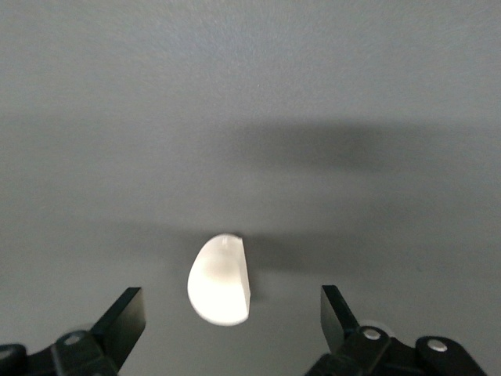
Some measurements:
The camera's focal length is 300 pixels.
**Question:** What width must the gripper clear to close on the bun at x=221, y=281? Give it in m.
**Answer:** ~0.048 m.

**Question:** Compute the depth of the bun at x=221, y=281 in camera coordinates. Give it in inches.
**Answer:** ~8.9 in.

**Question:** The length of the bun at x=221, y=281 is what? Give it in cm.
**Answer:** ~6.8 cm.

